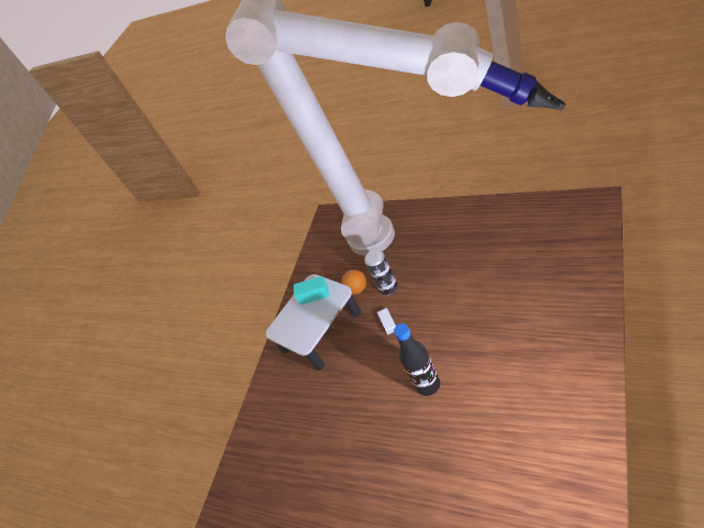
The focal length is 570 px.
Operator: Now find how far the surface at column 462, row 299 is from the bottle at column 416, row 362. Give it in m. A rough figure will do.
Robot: about 0.3 metres
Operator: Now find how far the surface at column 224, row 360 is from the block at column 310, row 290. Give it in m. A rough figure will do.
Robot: about 1.5 metres
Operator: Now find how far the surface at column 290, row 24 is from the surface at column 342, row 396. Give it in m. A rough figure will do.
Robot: about 0.8 metres
